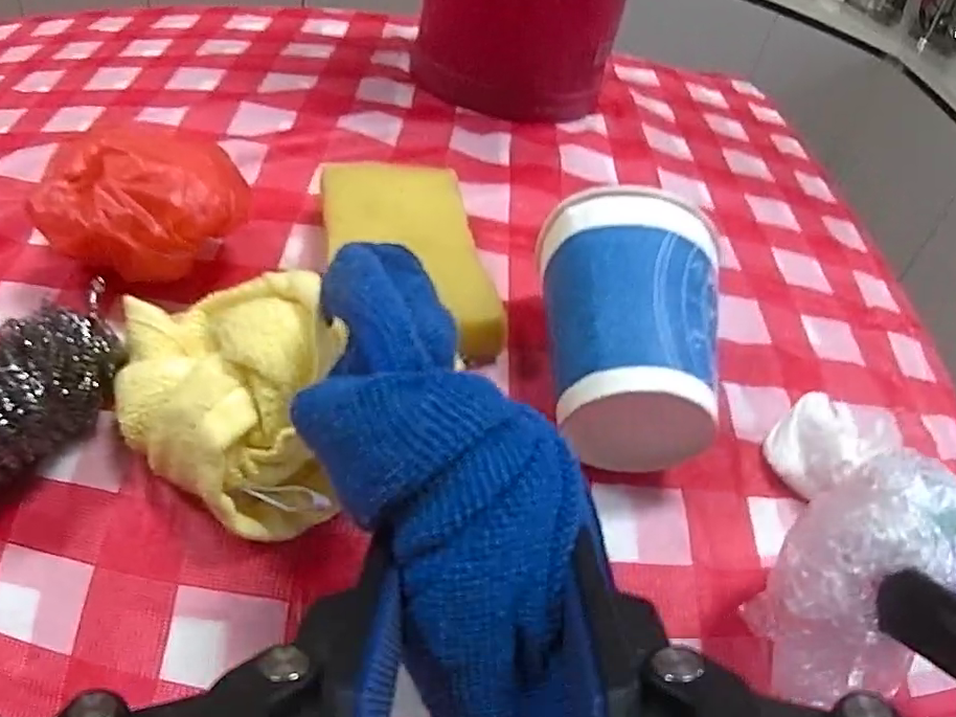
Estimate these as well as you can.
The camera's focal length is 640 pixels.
<question>Locate a knotted blue cloth with one point.</question>
<answer>(467, 495)</answer>
<question>Where along the depth axis is the yellow cloth, counting from the camera (m)?</question>
<answer>0.161</answer>
<question>Estimate the camera's range to the steel scourer. Report lengths in m.</question>
<answer>0.151</answer>
<question>Give the pixel coordinates of the orange plastic bag.</question>
<answer>(137, 202)</answer>
